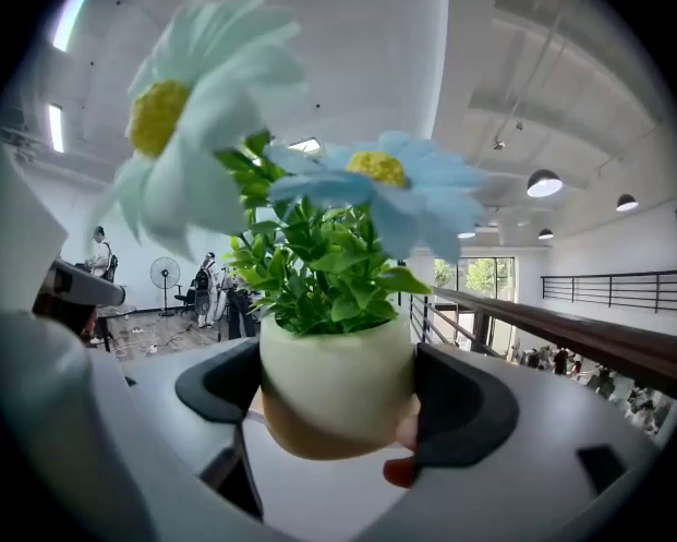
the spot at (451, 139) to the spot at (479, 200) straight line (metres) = 4.2
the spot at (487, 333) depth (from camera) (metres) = 0.6
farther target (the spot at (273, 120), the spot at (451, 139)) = spot at (273, 120)
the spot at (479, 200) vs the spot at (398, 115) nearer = spot at (398, 115)
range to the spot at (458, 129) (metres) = 0.8
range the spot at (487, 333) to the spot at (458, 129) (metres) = 1.3
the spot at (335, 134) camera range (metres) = 2.4
